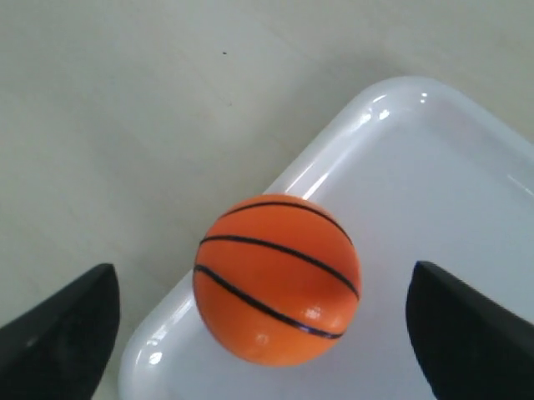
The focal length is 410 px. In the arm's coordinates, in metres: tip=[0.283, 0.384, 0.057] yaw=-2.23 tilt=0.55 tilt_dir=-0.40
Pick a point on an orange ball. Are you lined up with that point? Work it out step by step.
Orange ball: pixel (277, 279)
Going straight down, the gripper lands at: (264, 291)
Gap right in the image ≈ 0.004 m
Gap up in the image ≈ 0.003 m
Image right, in the arm's axes = (cos(yaw), sin(yaw)) = (cos(-2.23), sin(-2.23)) = (-0.612, -0.790)
Image up, in the arm's axes = (-sin(yaw), cos(yaw)) = (0.790, -0.612)
Move = gap right × image right + gap up × image up = 0.004 × (-0.612, -0.790) + 0.003 × (0.790, -0.612) = (0.000, -0.005) m
New position = tip + move = (0.283, 0.384) + (0.000, -0.005) = (0.283, 0.379) m
Length of the move = √(0.000² + (-0.005)²) = 0.005 m
Lined up (within 0.02 m)? 0.005 < 0.02, so yes
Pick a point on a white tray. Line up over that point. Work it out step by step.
White tray: pixel (434, 184)
Going straight down, the gripper lands at: (264, 291)
Gap right in the image ≈ 0.068 m
Gap up in the image ≈ 0.043 m
Image right, in the arm's axes = (cos(yaw), sin(yaw)) = (cos(-2.23), sin(-2.23)) = (-0.612, -0.790)
Image up, in the arm's axes = (-sin(yaw), cos(yaw)) = (0.790, -0.612)
Move = gap right × image right + gap up × image up = 0.068 × (-0.612, -0.790) + 0.043 × (0.790, -0.612) = (-0.008, -0.080) m
New position = tip + move = (0.283, 0.384) + (-0.008, -0.080) = (0.275, 0.304) m
Length of the move = √((-0.008)² + (-0.080)²) = 0.080 m
Lined up before the move (within 0.02 m)? 0.080 ≥ 0.02, so no
